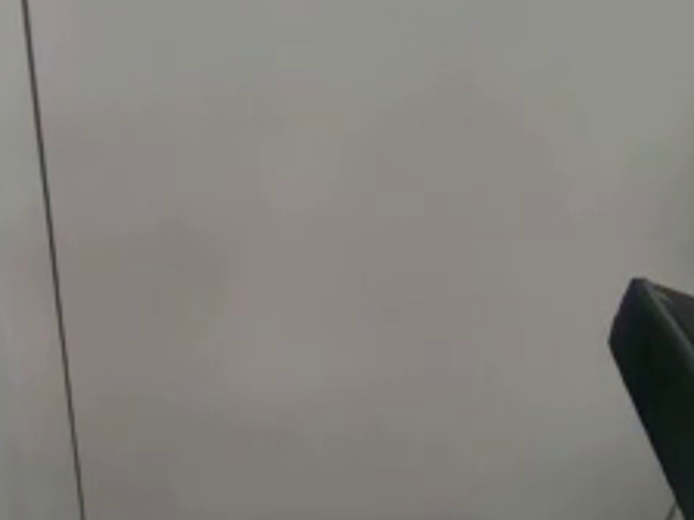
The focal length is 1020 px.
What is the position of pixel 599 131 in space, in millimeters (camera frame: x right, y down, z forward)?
(121, -62, 533)

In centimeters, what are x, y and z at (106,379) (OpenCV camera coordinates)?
(-14.4, 7.1, 58.3)

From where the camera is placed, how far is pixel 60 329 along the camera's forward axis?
1.838ft

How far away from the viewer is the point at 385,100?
1.667ft

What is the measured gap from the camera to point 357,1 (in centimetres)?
47.8

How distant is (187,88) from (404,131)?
0.110 metres

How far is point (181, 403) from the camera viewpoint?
23.66 inches

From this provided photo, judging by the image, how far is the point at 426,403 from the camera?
0.623 meters

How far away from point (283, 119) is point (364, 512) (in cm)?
29.3

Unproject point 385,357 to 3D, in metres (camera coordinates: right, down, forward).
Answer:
(0.020, 0.058, 0.599)

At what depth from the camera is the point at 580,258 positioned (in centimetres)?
57.5

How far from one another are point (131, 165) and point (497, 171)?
186mm

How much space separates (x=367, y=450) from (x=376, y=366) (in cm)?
6.9

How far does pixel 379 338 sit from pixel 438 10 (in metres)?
0.191

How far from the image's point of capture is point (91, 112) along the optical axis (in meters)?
0.491

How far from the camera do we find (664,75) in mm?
520

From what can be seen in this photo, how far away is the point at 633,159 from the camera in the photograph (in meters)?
0.543

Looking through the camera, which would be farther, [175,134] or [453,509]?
[453,509]

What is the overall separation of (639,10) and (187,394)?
0.314 metres
